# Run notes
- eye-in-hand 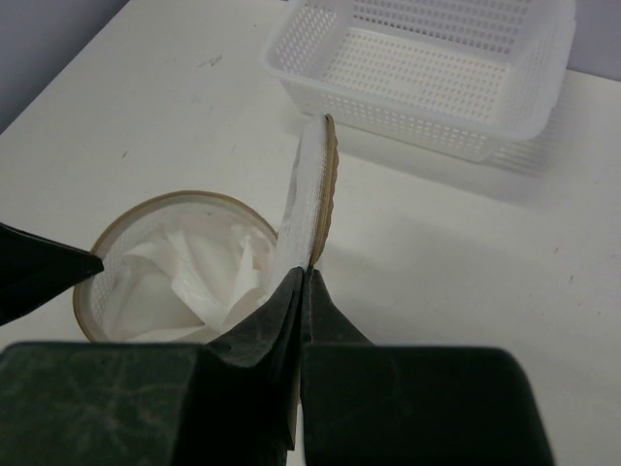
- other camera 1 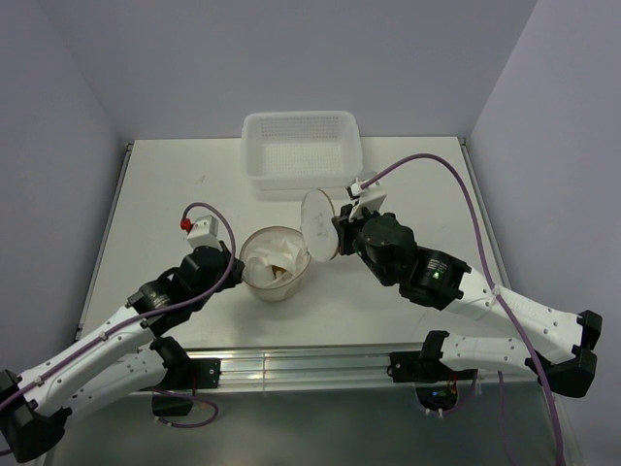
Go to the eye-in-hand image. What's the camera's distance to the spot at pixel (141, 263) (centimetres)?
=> 33.4cm
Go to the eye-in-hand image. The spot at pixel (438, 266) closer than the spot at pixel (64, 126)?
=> Yes
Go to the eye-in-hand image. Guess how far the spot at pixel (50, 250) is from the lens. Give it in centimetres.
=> 28.3cm
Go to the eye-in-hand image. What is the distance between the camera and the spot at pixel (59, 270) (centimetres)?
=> 29.1cm
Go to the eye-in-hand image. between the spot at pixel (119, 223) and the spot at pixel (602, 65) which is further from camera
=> The spot at pixel (602, 65)
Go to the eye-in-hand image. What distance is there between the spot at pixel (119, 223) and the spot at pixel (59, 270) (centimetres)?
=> 5.8cm
